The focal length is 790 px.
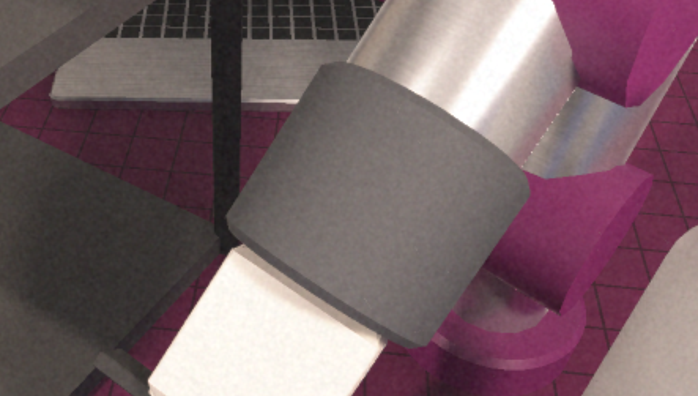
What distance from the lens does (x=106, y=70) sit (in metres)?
0.648

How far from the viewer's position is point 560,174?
0.397 metres

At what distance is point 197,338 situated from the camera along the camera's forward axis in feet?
0.777

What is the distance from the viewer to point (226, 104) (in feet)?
1.457

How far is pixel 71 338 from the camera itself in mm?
443

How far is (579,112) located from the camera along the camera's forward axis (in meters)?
0.386

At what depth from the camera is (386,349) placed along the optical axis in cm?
48.5

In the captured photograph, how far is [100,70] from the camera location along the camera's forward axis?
64.7cm
